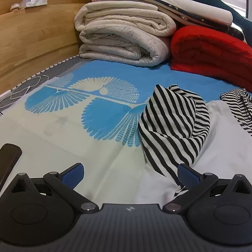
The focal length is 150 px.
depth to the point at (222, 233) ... 0.03 m
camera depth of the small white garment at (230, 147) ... 0.26 m
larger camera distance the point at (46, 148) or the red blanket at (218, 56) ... the red blanket at (218, 56)
